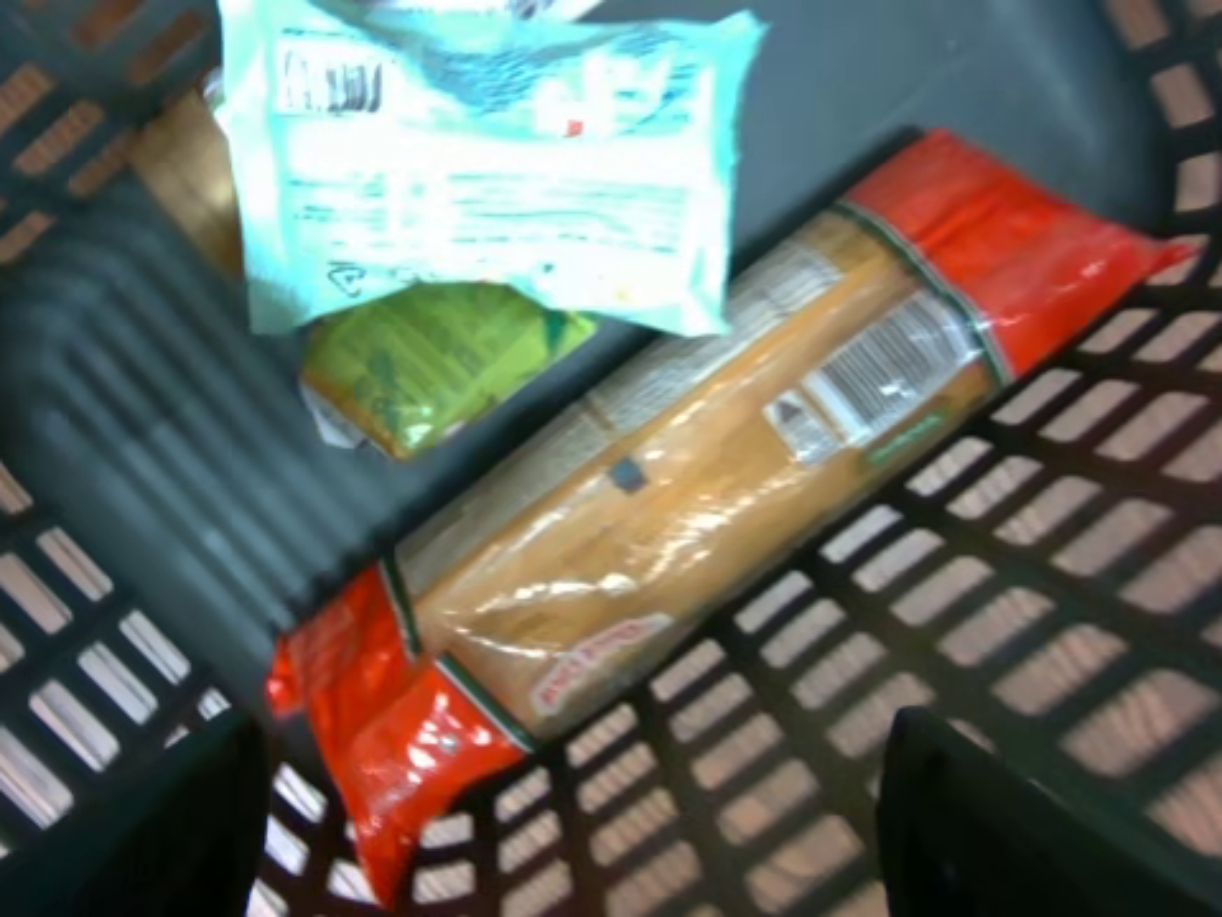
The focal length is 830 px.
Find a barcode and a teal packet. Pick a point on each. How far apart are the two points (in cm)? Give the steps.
Barcode: pixel (899, 360), depth ≈ 24.2 cm
Teal packet: pixel (482, 149), depth ≈ 19.5 cm
Difference in the image plane ≈ 12.6 cm
Depth difference = 24.2 - 19.5 = 4.7 cm
Total distance = sqrt(difference in the image plane^2 + depth difference^2) = sqrt(12.6^2 + 4.7^2) = 13.4 cm
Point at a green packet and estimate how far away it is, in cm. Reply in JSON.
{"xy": [436, 352], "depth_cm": 22.3}
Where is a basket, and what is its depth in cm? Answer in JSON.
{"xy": [57, 510], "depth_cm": 26.2}
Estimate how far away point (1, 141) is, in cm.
19.1
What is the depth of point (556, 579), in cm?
25.1
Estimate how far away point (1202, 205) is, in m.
0.263
